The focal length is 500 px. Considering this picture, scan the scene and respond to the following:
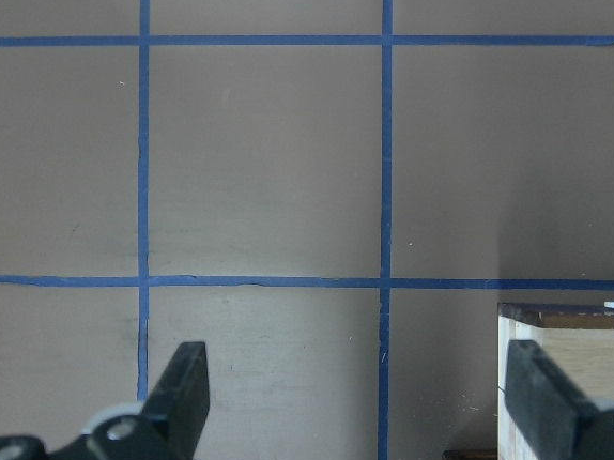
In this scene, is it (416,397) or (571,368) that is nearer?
(571,368)

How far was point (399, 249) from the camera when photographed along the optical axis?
0.487 meters

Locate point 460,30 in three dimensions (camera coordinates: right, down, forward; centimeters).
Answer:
(14.9, -19.4, 47.9)

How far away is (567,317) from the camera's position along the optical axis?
0.977 feet

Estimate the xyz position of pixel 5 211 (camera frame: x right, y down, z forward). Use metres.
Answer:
(-0.300, -0.019, 0.505)

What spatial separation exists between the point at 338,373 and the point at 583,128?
1.107 ft

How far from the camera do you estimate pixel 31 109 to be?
501 millimetres

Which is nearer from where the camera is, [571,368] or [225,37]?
[571,368]

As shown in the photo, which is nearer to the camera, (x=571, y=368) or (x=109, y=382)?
(x=571, y=368)

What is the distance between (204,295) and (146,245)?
0.251 feet

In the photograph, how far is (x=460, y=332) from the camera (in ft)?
1.593

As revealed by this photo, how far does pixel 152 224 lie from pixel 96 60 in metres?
0.171

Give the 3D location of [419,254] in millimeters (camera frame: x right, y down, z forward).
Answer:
(110, 24, 486)

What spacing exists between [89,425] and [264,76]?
0.388 meters

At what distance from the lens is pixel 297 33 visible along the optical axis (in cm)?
48.7

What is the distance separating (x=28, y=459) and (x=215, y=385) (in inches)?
16.66

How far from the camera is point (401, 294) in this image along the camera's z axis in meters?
0.488

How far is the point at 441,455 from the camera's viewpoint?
0.489 m

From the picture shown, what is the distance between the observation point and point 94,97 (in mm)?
498

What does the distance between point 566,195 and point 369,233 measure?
0.638 ft

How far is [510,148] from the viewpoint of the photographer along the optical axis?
1.573 ft
